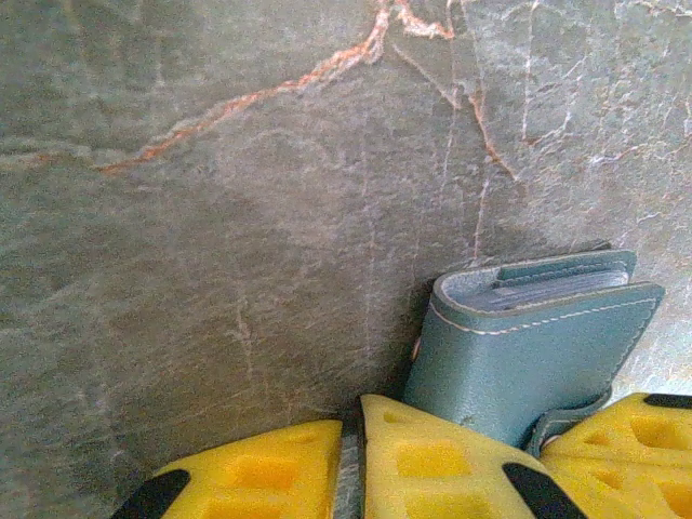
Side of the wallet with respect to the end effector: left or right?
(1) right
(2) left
1

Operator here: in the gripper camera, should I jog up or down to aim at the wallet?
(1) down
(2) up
2

